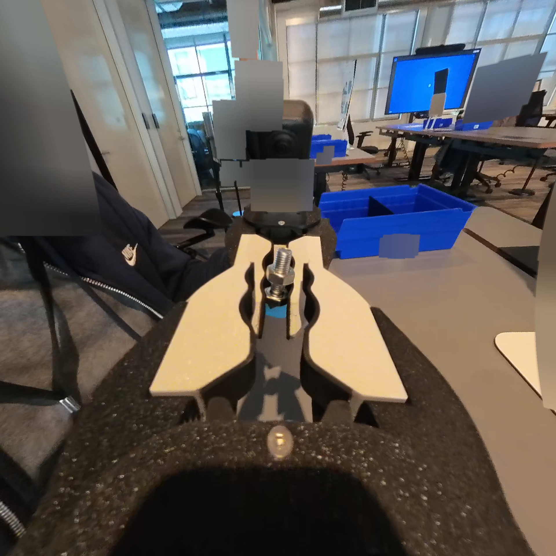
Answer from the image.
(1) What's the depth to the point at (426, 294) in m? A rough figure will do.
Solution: 0.42
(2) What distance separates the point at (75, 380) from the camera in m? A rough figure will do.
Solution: 0.21
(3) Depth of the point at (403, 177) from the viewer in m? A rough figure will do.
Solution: 4.05
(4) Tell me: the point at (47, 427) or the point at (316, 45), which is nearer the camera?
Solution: point at (47, 427)
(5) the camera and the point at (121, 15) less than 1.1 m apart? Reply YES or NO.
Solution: NO
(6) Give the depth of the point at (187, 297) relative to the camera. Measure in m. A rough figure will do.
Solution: 0.39
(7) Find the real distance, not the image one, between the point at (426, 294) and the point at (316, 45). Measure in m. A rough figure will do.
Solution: 6.70
